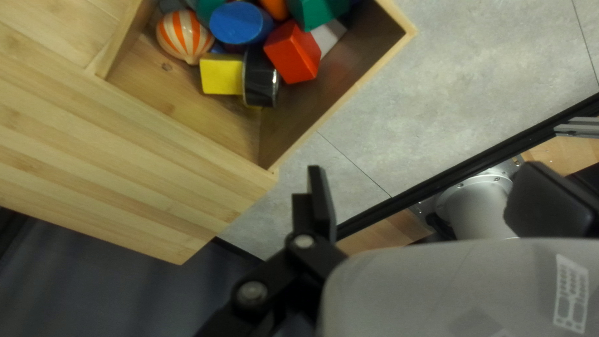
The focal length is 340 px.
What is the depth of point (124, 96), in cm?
24.1
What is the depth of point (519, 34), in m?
0.376
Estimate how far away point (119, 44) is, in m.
0.214
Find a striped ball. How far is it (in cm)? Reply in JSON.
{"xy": [184, 36], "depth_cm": 29.8}
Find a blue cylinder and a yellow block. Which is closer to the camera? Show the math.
Blue cylinder: pixel (241, 23), depth ≈ 26.8 cm
Yellow block: pixel (221, 73), depth ≈ 31.0 cm
Depths: 26.8 < 31.0
Closer: blue cylinder
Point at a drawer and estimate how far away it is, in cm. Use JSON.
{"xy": [333, 71], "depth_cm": 28.6}
